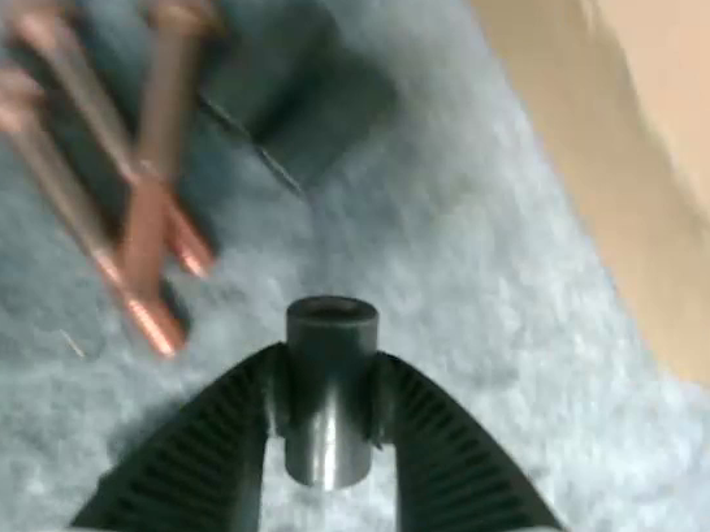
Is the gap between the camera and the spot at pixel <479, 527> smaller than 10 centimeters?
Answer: yes
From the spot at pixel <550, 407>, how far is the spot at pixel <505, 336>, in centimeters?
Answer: 2.5 centimeters
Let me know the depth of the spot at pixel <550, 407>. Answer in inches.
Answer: 6.5 inches
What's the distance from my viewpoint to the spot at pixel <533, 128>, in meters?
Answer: 0.159 meters
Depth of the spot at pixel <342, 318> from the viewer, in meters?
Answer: 0.112 meters
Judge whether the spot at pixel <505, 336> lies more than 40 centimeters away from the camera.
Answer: no
